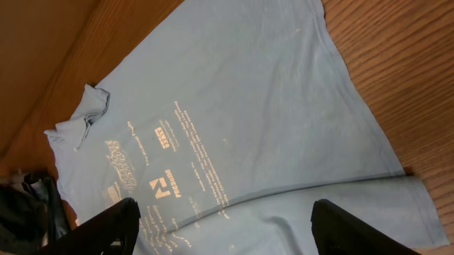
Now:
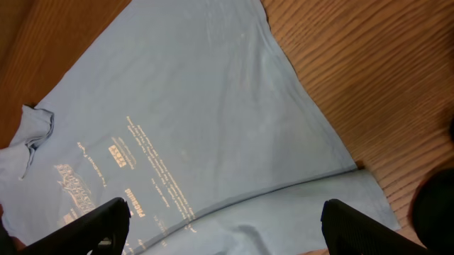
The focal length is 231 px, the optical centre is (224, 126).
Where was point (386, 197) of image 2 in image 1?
[436, 208]
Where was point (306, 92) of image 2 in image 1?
[358, 91]
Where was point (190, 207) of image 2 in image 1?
[225, 193]
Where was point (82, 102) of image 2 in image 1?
[136, 85]
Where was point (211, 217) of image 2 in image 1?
[245, 206]
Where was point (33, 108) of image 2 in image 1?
[94, 87]
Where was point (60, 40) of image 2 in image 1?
[123, 27]
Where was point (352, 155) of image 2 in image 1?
[401, 160]
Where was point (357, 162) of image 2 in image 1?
[405, 168]
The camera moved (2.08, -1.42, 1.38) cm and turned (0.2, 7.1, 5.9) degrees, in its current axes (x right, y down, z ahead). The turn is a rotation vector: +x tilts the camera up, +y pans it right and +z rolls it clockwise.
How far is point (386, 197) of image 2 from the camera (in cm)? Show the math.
In image 1: (436, 208)
Lens distortion: small
Without the rotation = (436, 208) rotated by (-0.2, -7.1, -5.9) degrees = (395, 182)
Parallax in y = 182 - 197 = -15 px
Pixels from centre = 182 - 126 = 56 px
Depth = (focal length × move down - pixels from centre × move ahead) / parallax = (231 × (-1.42) - 56 × 1.38) / (-15) = (-328.02 - 77.28) / (-15) = -405.3 / (-15) = 27.0 cm
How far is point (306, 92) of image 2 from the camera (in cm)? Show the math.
In image 1: (358, 91)
Lens distortion: small
Without the rotation = (358, 91) rotated by (-0.2, -7.1, -5.9) degrees = (318, 83)
Parallax in x = 318 - 306 = 12 px
Pixels from centre = 318 - 224 = 94 px
Depth = (focal length × move right - pixels from centre × move ahead) / parallax = (231 × 2.08 - 94 × 1.38) / 12 = (480.48 - 129.72) / 12 = 350.76 / 12 = 29.2 cm
